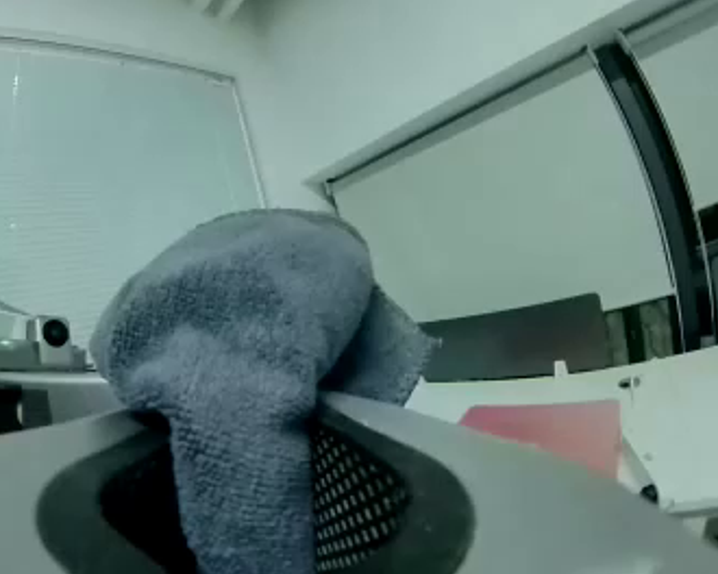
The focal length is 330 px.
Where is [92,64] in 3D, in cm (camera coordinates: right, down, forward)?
(-92.6, -78.9, 75.1)

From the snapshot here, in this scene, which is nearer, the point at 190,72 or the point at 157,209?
the point at 157,209

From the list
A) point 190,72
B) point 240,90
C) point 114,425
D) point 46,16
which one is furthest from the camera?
point 240,90

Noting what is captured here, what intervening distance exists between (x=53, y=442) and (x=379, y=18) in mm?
1559

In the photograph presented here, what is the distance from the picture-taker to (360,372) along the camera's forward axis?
120mm

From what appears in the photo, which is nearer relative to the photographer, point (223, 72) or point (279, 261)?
point (279, 261)

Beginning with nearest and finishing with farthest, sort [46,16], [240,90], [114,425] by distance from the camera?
1. [114,425]
2. [46,16]
3. [240,90]

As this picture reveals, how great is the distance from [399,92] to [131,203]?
1068 millimetres

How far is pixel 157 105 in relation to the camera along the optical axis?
968 millimetres

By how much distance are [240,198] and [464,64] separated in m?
0.987

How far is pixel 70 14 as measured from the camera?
66.5cm

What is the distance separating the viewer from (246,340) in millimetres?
85

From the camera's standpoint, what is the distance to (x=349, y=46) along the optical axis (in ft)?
3.985

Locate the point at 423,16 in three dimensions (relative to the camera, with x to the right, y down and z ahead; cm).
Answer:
(29.9, -99.6, 101.7)

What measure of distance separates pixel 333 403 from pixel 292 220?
0.188ft

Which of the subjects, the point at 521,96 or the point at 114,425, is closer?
the point at 114,425

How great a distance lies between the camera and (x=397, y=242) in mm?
1459

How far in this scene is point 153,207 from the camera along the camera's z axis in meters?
0.929

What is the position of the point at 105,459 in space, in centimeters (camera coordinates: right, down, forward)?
(-5.3, 4.2, 5.7)

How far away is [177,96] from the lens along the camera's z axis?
3.408 feet

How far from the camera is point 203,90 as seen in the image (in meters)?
1.144

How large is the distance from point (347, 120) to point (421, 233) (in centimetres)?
57.5

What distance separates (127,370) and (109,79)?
133.9 centimetres
